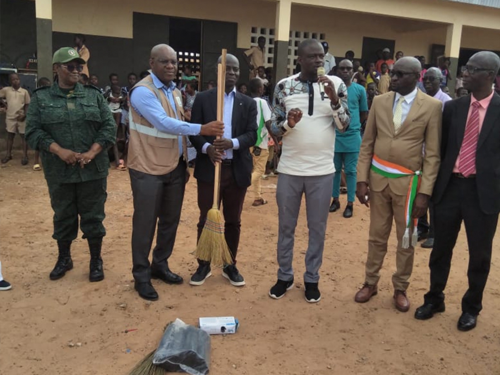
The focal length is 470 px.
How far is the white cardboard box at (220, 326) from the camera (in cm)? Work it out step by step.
Edge pixels: (198, 326), (238, 324)
Actual size ≈ 29.4 cm
Size in the image = √((238 - 198)² + (326 - 324)²) = 40 px
Distance = focal length · actual size / size in the image = 470 · 29.4 / 40 = 345.4 cm
